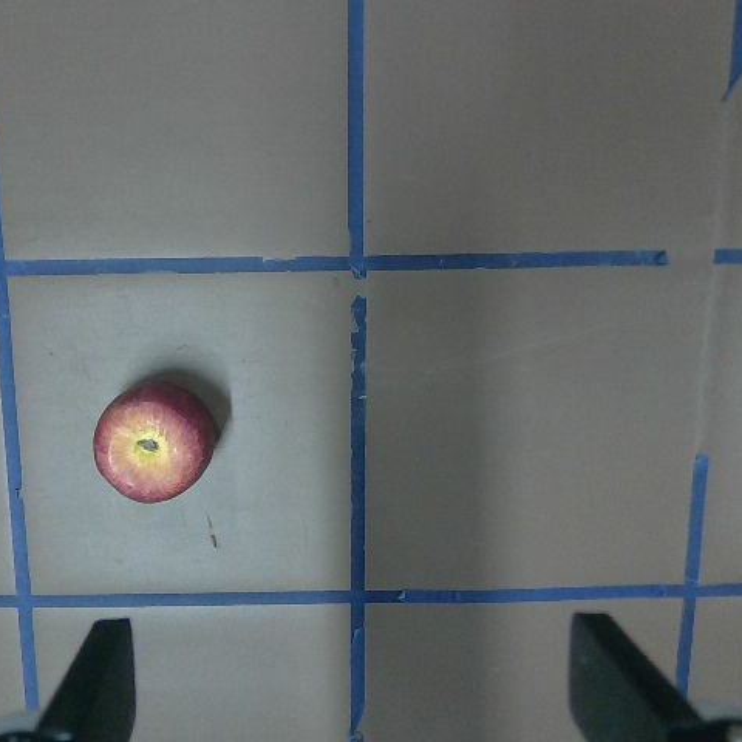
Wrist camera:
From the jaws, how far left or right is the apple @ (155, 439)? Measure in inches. left 3.8 inches
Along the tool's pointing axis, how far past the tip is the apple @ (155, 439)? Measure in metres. 0.273 metres
